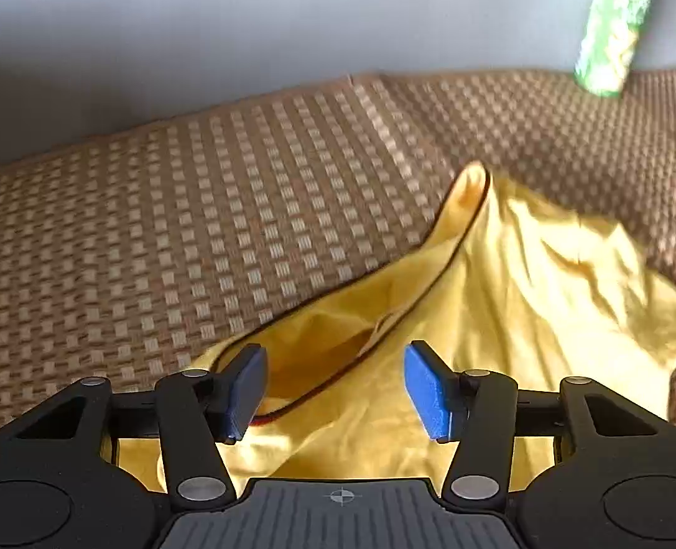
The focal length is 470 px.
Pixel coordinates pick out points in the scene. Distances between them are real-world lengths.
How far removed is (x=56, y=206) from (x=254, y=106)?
0.182 metres

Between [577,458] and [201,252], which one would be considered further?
[201,252]

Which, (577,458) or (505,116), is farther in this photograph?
(505,116)

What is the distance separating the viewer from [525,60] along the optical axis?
45.9cm

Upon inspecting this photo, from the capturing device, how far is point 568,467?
63 mm

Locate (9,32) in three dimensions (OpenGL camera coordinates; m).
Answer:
(-0.282, 0.203, -0.283)

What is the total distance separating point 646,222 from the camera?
350mm

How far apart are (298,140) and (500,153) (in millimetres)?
176

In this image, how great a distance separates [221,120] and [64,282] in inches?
7.05

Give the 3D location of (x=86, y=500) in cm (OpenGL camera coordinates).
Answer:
(-3.6, -3.3, -5.4)

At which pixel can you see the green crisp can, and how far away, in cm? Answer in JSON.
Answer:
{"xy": [622, 13], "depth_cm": 39.4}

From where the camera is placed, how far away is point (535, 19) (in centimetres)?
42.3

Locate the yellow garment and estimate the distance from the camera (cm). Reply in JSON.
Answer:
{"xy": [525, 306], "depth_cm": 29.8}

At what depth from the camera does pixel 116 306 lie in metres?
0.276

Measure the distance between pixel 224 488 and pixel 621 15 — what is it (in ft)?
1.890

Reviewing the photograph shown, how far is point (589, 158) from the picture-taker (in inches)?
15.31

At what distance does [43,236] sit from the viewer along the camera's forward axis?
0.952 feet

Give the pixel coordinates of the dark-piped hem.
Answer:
(415,303)

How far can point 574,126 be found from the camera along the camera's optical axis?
1.353 ft
